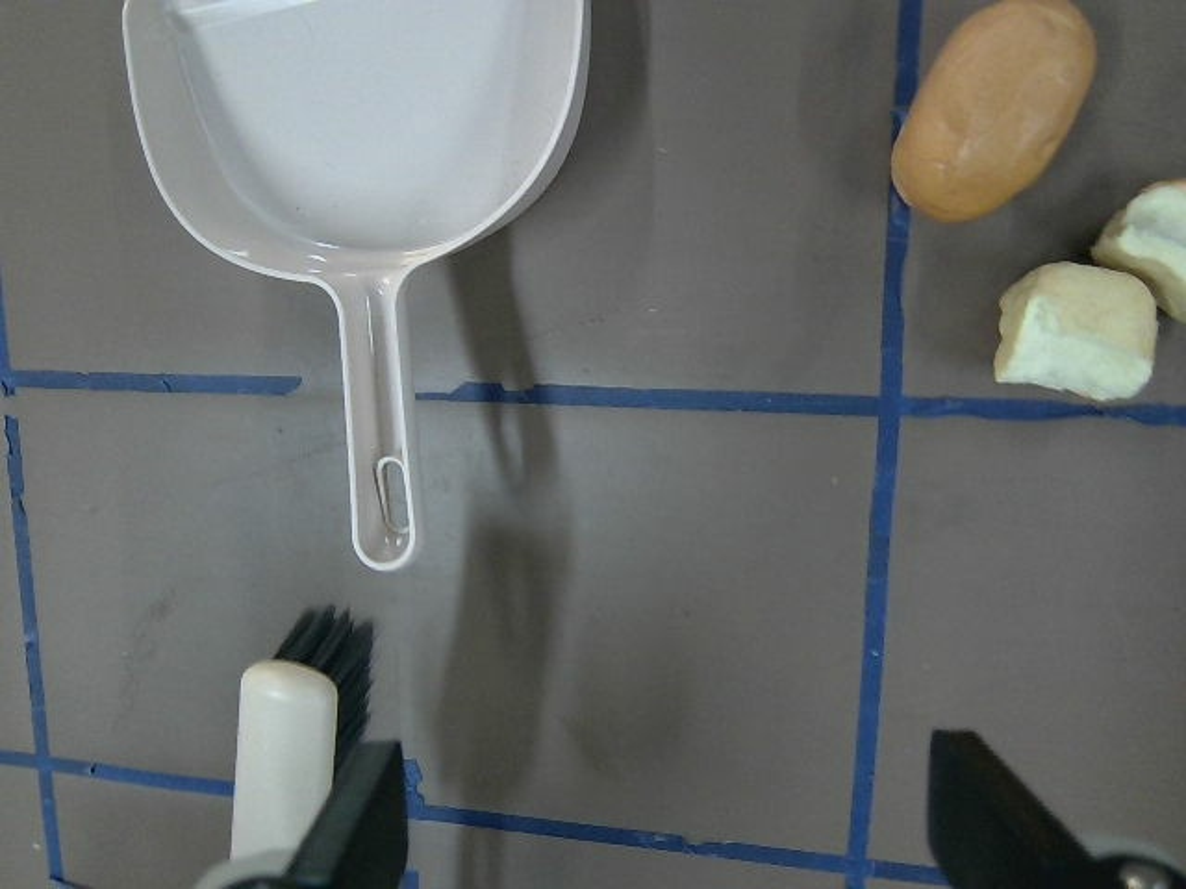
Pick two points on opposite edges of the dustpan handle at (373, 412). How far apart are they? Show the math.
Physical size ≈ 12.9 cm
Opposite edges: (365, 276), (384, 568)
Apparent size = √((384 - 365)² + (568 - 276)²) = 293 px
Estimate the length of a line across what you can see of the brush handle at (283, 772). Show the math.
Physical size ≈ 7.3 cm
Opposite edges: (279, 848), (290, 663)
Apparent size = √((290 - 279)² + (848 - 663)²) = 185 px
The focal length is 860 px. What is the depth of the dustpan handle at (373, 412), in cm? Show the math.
Distance from the camera = focal length × physical size / apparent size = 860 × 12.9 / 293 = 37.9 cm
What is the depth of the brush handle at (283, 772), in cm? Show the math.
Distance from the camera = focal length × physical size / apparent size = 860 × 7.3 / 185 = 33.9 cm
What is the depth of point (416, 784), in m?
0.485
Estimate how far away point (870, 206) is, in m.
0.395
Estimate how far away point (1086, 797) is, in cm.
41.9
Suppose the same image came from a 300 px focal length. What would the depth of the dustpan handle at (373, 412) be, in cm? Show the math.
Distance from the camera = focal length × physical size / apparent size = 300 × 12.9 / 293 = 13.2 cm
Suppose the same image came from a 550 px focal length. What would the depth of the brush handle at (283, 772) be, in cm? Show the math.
Distance from the camera = focal length × physical size / apparent size = 550 × 7.3 / 185 = 21.7 cm
